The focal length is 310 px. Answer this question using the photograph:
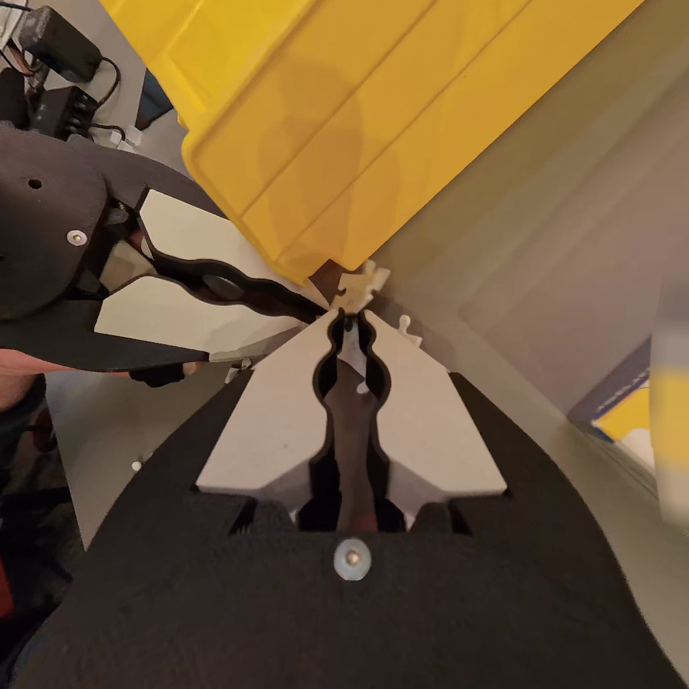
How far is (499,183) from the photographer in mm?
140

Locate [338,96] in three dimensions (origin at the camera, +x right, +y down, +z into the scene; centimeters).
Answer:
(-0.1, -6.6, 8.4)

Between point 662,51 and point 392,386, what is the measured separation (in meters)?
0.17

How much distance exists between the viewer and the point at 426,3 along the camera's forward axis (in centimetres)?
7.7

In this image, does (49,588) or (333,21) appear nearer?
(333,21)

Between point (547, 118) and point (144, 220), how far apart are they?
179mm

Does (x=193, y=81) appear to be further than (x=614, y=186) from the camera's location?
Yes

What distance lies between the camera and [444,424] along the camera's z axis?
7.8 cm

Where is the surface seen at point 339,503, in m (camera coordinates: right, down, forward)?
(-0.002, 0.074, 0.147)

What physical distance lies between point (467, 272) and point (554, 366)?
0.05 meters

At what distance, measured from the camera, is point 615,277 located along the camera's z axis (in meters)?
0.11

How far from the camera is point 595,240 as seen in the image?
0.12 metres

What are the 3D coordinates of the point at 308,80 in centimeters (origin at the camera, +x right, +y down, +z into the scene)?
(-0.8, -6.5, 7.7)

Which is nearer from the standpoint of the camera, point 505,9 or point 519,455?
point 519,455

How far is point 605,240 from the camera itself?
0.12 meters

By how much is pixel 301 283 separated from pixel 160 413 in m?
0.15

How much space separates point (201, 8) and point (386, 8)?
0.20 meters

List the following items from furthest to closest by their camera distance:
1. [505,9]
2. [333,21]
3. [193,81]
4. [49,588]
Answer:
1. [49,588]
2. [193,81]
3. [505,9]
4. [333,21]

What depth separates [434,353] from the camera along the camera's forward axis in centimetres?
14.0

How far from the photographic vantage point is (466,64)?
9.9cm

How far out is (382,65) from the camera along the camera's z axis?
0.276 feet

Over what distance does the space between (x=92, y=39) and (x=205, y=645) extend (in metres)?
0.72

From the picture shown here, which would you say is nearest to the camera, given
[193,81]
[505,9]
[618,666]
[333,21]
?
[618,666]
